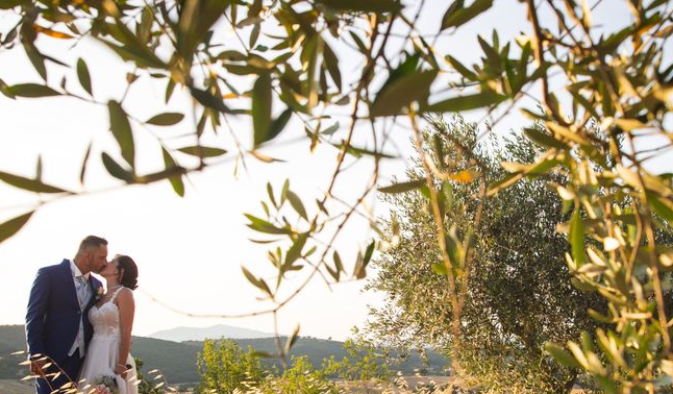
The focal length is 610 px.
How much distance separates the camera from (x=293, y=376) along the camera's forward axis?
39.2ft

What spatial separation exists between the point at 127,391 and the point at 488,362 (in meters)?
6.47

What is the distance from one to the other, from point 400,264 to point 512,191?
235 cm

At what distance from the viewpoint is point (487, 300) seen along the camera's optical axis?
400 inches

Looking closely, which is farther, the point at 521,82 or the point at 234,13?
the point at 234,13

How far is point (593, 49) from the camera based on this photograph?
747 mm

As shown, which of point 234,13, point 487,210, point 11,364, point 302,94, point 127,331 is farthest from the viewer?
point 11,364

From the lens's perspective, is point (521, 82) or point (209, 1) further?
point (521, 82)

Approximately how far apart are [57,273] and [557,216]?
8.17 m

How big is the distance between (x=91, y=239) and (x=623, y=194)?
589 centimetres

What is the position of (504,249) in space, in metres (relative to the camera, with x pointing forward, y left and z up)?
(10.26, -2.91, -0.91)

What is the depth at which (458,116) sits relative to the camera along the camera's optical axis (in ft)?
36.9

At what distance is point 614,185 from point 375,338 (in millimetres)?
10973

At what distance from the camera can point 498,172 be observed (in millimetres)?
10069

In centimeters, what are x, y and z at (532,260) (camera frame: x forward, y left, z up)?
(1018, -338, -108)

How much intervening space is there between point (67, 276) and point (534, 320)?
775cm

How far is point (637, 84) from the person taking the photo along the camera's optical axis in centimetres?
86

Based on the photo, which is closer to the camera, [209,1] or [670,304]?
[209,1]

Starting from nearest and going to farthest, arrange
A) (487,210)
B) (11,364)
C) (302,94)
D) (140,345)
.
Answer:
(302,94) → (487,210) → (11,364) → (140,345)

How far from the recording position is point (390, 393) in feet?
29.6

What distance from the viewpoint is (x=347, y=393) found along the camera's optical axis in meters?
10.7

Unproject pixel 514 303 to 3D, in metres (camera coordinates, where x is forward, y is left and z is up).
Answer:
(10.09, -3.03, -1.82)

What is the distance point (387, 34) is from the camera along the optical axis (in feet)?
2.66
